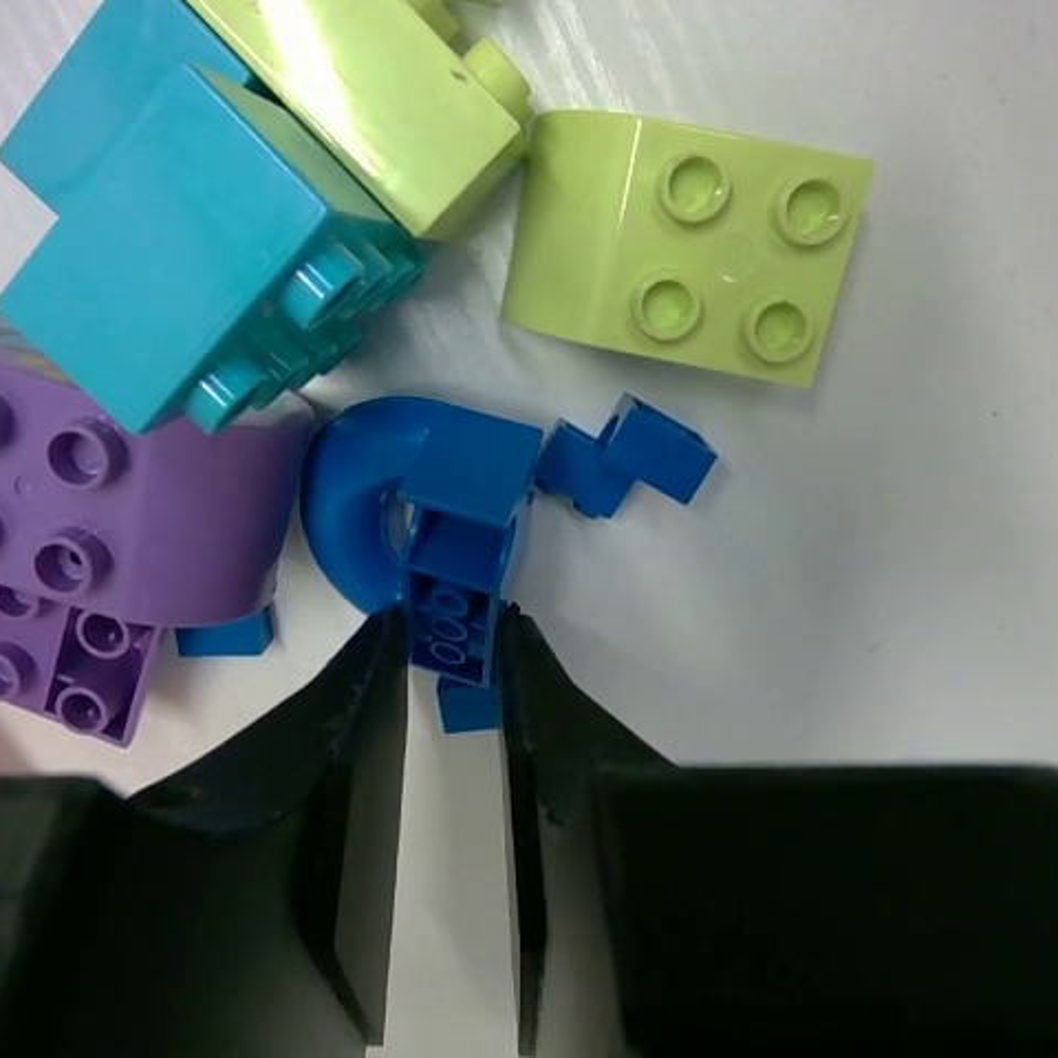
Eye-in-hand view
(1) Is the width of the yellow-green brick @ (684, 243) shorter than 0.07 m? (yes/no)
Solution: Yes.
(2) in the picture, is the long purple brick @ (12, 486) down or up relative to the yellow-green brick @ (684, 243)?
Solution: Down.
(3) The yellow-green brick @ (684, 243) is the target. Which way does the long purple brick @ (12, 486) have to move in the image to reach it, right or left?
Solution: Right.
